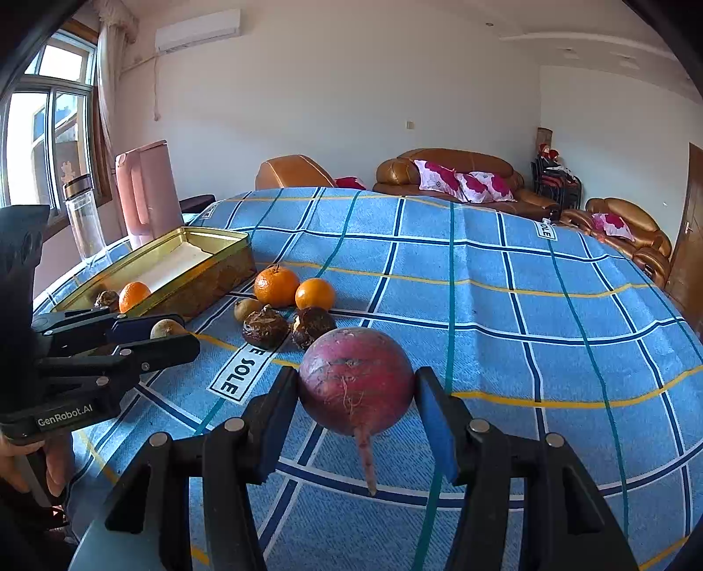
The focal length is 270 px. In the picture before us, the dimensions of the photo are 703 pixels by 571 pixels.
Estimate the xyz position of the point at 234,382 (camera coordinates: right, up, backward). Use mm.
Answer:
(-92, -62, -187)

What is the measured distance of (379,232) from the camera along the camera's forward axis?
14.70 inches

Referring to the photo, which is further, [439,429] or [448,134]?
[448,134]

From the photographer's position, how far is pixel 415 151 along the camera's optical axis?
8.057 ft

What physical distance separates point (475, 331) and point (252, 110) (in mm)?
2595

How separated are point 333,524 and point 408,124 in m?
3.087

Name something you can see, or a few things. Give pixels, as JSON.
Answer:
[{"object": "window", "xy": [49, 145]}]

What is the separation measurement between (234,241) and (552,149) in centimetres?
429.5

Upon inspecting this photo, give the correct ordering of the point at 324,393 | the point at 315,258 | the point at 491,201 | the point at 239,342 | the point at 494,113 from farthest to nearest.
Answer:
the point at 494,113 → the point at 491,201 → the point at 315,258 → the point at 239,342 → the point at 324,393

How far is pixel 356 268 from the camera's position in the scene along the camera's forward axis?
1.087ft

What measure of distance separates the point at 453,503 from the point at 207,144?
2.709 metres

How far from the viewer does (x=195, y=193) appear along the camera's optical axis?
2.071 metres

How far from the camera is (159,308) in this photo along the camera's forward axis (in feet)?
0.701

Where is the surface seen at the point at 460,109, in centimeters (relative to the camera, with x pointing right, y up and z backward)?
(124.4, 227.2, -239.8)

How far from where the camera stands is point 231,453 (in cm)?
6.2

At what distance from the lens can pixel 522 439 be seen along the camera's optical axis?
2.64 inches

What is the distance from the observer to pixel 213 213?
0.467 meters

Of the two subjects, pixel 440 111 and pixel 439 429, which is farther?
pixel 440 111
